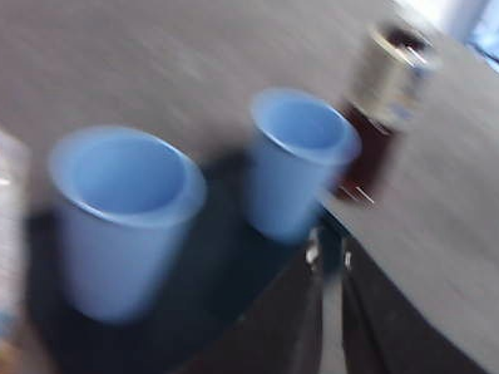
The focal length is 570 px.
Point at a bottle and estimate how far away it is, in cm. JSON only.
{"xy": [396, 62], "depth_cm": 49.9}
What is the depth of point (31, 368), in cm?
36.3
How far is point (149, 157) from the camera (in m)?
0.409
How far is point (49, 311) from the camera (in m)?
0.395
